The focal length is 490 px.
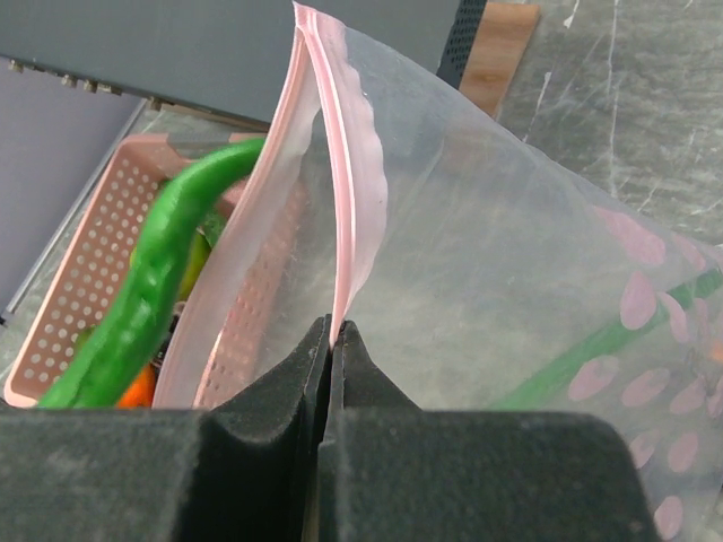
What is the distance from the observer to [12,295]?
0.64 m

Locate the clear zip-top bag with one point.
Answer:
(498, 283)

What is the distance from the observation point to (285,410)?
79mm

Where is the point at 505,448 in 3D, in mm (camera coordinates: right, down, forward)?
(9, 12, 32)

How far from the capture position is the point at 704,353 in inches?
12.74

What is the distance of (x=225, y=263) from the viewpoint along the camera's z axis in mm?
170

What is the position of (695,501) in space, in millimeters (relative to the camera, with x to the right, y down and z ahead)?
(219, 152, 323)

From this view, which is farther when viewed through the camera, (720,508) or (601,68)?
(601,68)

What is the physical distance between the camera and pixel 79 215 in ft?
2.16

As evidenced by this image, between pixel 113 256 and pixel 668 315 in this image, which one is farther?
pixel 113 256

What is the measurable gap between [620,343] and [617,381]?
0.96 inches

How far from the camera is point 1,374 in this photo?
0.57 meters

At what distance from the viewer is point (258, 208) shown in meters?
0.16

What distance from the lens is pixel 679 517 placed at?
32.0 cm

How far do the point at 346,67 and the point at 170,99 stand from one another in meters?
0.21

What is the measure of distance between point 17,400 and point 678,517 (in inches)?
20.80

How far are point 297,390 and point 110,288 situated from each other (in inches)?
20.45

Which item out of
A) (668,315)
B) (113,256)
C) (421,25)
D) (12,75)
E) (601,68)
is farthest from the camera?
(12,75)
